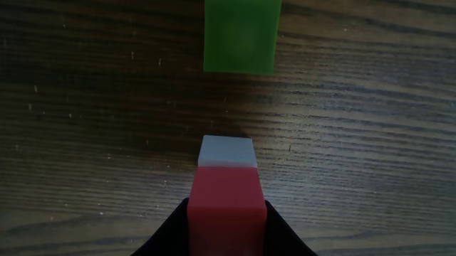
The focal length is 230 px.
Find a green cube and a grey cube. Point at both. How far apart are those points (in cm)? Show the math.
Green cube: pixel (241, 35), depth ≈ 8.2 cm
Grey cube: pixel (226, 151), depth ≈ 10.9 cm
Offset across the image ≈ 4.4 cm
Depth offset = 10.9 − 8.2 = 2.7 cm
Distance = √(offset across the image² + depth offset²) = √(4.4² + 2.7²) = 5.2 cm
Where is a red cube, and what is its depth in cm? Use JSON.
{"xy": [226, 192], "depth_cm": 8.2}
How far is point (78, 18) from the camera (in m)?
0.103
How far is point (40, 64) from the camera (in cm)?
11.1
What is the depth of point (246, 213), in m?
0.075
